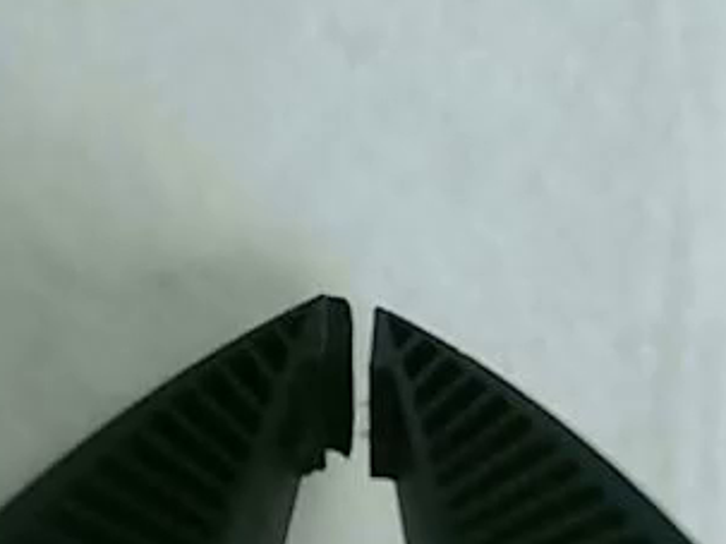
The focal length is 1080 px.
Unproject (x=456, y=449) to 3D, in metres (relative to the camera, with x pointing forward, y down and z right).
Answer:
(0.102, 0.016, 0.009)

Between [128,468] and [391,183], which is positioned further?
[391,183]

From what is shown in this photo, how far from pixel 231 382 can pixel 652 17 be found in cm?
7.3

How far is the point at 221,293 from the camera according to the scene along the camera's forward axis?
0.133 metres

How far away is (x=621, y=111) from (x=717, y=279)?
2.5cm

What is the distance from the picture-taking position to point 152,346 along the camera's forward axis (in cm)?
13.3

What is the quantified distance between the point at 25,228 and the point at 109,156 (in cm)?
1.3

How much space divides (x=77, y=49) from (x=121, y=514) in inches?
2.40

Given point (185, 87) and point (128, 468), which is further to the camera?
point (185, 87)

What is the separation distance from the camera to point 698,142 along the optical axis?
0.458ft

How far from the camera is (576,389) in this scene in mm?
139

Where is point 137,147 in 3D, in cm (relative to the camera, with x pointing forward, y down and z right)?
(13.2, -1.5, -2.7)

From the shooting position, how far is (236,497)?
0.097 m

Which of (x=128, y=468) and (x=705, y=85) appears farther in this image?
(x=705, y=85)

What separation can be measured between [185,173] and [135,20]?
20 mm

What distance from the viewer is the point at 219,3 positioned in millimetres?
132

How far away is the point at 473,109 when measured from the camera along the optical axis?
13.6cm

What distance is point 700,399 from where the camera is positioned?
141 millimetres

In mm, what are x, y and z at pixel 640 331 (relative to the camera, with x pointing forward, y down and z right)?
(140, 8, 36)

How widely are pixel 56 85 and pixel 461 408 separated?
0.063m

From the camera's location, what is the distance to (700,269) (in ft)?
0.460
